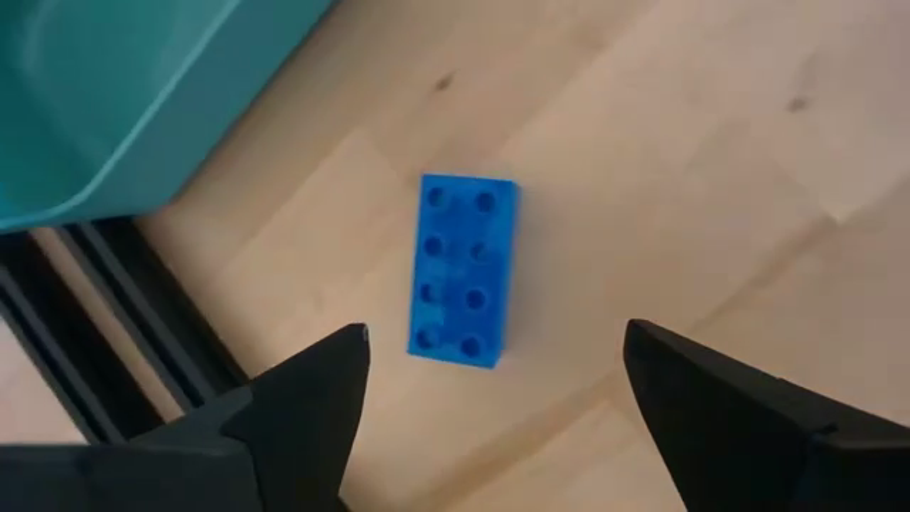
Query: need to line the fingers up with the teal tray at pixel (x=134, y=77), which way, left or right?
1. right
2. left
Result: 2. left
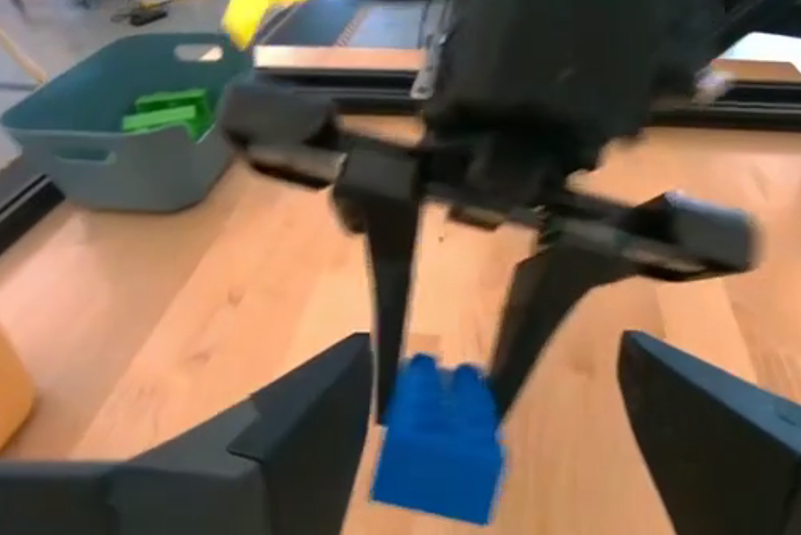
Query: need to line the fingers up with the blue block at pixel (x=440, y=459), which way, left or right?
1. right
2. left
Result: 2. left
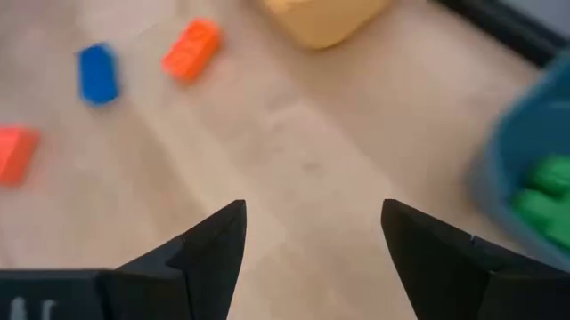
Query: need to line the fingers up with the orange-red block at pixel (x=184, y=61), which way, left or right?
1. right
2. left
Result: 2. left
